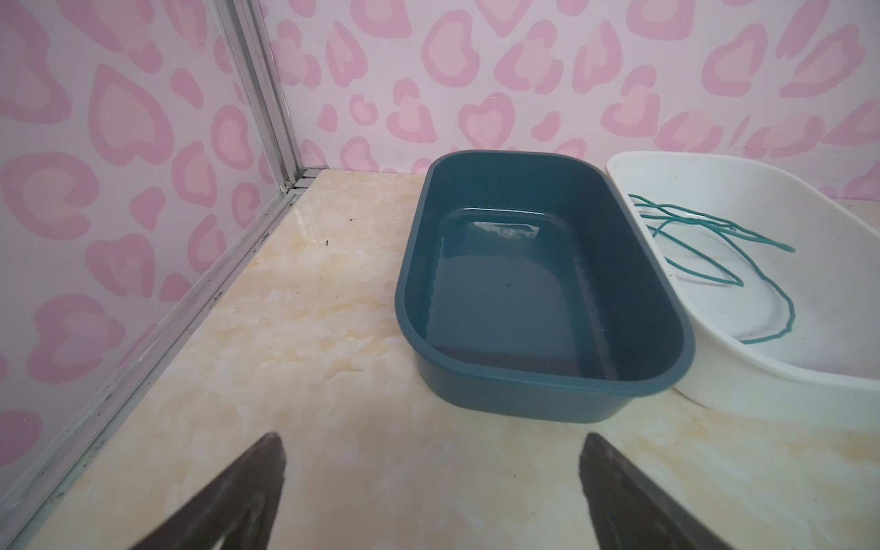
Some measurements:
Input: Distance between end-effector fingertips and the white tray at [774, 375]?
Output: 18.2 centimeters
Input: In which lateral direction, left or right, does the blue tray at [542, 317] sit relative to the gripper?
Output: Right
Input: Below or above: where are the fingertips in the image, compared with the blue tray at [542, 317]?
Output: Below
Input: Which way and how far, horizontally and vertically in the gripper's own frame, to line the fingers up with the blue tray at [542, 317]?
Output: Right: 9.4 centimeters, down: 5.2 centimeters
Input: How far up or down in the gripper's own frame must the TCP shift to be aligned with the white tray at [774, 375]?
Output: Down: 2.2 centimeters
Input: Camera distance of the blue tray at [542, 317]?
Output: 24.8 centimeters
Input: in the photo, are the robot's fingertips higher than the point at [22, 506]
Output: Yes
